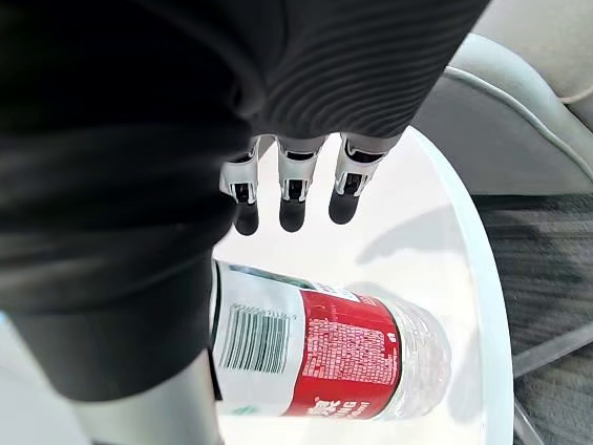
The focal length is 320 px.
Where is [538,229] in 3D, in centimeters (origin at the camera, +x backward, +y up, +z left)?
(-66.6, -1.6, -48.5)

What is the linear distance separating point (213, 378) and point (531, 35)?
1.517 ft

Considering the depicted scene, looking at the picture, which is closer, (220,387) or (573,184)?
(220,387)

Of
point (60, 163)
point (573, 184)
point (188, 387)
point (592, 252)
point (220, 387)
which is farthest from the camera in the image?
point (592, 252)

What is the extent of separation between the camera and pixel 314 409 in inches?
5.48

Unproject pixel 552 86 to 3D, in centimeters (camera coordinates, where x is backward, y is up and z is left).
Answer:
(-37.2, 14.8, -28.0)

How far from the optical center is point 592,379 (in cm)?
52.7

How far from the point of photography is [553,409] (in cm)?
55.8

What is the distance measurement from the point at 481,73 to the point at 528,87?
6.6 cm

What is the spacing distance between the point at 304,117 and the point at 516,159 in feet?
1.472

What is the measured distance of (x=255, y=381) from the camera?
0.415 ft

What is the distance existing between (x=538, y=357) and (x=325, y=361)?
24.94 inches

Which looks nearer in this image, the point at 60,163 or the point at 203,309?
the point at 60,163

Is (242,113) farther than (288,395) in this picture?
No

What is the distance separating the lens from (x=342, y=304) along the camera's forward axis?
0.156 metres

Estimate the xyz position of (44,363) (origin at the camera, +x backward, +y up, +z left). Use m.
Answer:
(-0.056, -0.027, 0.049)

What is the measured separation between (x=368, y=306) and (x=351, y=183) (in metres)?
0.070

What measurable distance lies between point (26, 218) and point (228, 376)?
0.101 m

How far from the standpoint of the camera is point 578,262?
0.594 metres

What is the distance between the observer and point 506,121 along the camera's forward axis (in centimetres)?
36.8

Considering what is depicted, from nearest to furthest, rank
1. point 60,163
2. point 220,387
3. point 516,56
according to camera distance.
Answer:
1. point 60,163
2. point 220,387
3. point 516,56

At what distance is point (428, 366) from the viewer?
0.165m

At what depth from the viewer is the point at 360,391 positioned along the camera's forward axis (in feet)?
0.475
